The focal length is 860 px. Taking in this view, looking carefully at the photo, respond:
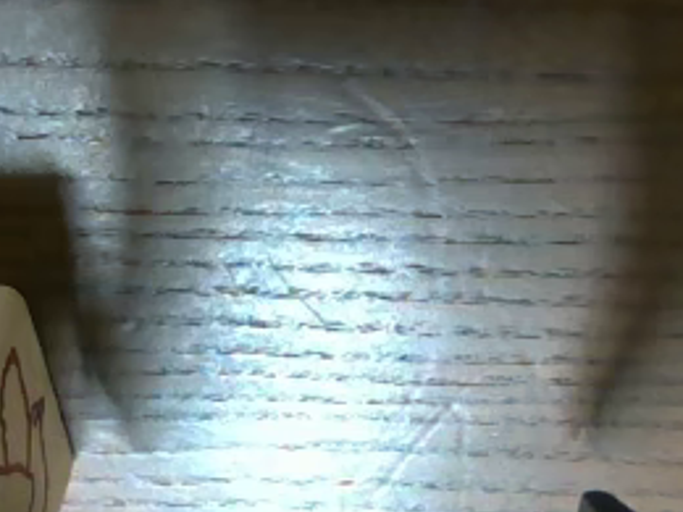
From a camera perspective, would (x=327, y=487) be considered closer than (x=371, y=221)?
No

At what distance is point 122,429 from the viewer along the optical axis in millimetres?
103

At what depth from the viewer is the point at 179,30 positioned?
76 millimetres

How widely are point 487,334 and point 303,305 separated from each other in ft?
0.068

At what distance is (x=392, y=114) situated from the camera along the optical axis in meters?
0.081

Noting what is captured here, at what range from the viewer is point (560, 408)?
0.101 metres

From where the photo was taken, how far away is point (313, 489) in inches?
4.31

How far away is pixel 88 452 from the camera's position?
0.347 ft

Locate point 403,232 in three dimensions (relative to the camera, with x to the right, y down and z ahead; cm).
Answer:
(0.6, -0.2, 8.8)

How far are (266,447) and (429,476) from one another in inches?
0.83

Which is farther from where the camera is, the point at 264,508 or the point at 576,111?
the point at 264,508

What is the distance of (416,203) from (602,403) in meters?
0.036

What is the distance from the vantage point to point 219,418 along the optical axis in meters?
0.103

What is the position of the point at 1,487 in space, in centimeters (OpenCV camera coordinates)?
(-3.4, 2.3, 8.4)

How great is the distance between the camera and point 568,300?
93mm

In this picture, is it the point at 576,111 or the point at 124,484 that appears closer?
the point at 576,111

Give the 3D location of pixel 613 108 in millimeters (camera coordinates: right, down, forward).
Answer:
(25, -14, 80)

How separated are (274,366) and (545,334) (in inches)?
1.20

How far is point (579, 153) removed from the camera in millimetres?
83

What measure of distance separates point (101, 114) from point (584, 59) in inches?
1.77
